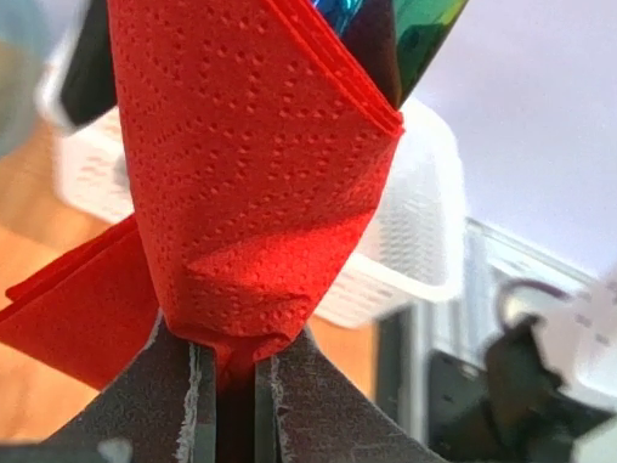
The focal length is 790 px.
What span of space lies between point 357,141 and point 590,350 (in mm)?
470

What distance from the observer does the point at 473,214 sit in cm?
87.5

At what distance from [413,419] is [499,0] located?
376 mm

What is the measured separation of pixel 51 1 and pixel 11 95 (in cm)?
13.0

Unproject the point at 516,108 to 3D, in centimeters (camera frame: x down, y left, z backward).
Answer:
(-12.1, -20.3, -78.9)

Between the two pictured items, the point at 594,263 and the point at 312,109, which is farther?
the point at 594,263

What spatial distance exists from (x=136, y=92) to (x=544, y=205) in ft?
2.674

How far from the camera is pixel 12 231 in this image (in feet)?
1.890

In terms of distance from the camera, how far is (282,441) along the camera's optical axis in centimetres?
7.8

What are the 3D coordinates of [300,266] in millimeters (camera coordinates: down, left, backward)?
(4, 1, -102)

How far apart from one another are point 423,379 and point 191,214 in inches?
24.07

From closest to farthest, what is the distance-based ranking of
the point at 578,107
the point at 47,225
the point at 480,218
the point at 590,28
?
the point at 47,225 → the point at 590,28 → the point at 578,107 → the point at 480,218

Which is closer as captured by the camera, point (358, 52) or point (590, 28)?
point (358, 52)

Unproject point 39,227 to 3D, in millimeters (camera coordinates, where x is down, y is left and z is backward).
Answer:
(-3, 207, -591)

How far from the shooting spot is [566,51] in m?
0.745

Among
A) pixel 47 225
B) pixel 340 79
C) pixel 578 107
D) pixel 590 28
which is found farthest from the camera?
pixel 578 107

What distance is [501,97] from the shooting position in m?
0.782

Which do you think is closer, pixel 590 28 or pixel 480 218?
pixel 590 28

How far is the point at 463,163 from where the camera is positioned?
834mm

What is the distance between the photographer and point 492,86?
774 mm

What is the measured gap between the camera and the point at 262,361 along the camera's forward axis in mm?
101

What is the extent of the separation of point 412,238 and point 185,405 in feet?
2.072

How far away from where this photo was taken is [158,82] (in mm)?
89
